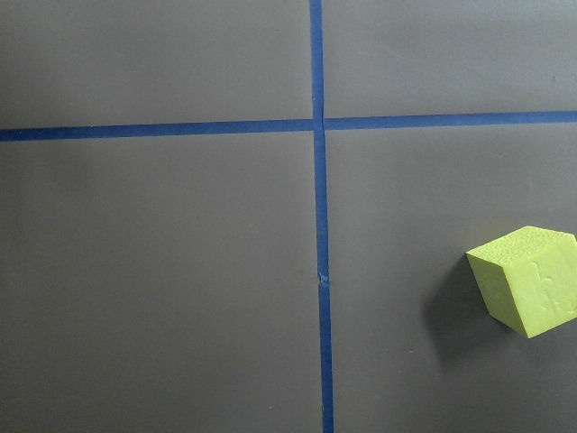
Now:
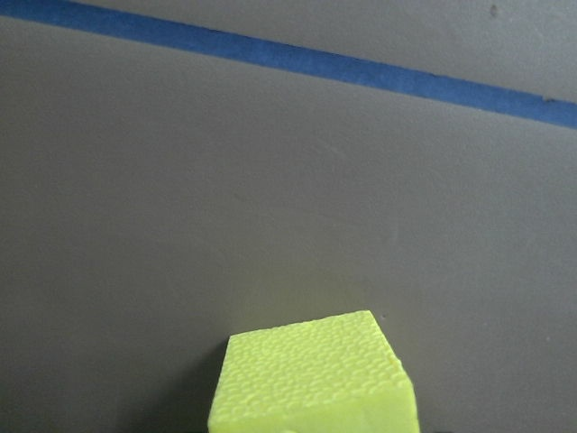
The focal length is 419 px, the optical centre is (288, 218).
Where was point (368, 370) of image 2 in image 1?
[551, 237]
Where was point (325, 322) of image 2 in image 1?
[511, 234]
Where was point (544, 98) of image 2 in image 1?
out of view
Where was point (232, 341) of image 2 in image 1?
[470, 252]
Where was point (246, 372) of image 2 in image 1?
[495, 255]
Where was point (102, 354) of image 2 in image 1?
[407, 274]
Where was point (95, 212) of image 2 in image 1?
[395, 207]
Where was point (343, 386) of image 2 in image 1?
[546, 243]
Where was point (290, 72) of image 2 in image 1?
[471, 125]
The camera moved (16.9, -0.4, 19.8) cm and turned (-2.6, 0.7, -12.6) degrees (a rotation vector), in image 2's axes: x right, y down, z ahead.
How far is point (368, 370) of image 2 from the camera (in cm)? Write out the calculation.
Match in image 1: (551, 237)
Lens distortion: small
Corrected for the turn = (551, 237) rotated by (2.6, -0.7, 12.6) degrees = (535, 274)
Shift in x = 535 - 368 = 167 px
Pixels from centre = 535 - 288 = 247 px
Depth = (focal length × move right - pixels from centre × move ahead) / shift = (419 × 16.9 - 247 × 19.8) / 167 = (7081.1 - 4890.6) / 167 = 2190.5 / 167 = 13.1 cm
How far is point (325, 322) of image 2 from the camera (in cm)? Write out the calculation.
Match in image 1: (511, 234)
Lens distortion: small
Corrected for the turn = (511, 234) rotated by (2.6, -0.7, 12.6) degrees = (497, 262)
Shift in x = 497 - 325 = 172 px
Pixels from centre = 497 - 288 = 209 px
Depth = (focal length × move right - pixels from centre × move ahead) / shift = (419 × 16.9 - 209 × 19.8) / 172 = (7081.1 - 4138.2) / 172 = 2942.9 / 172 = 17.1 cm
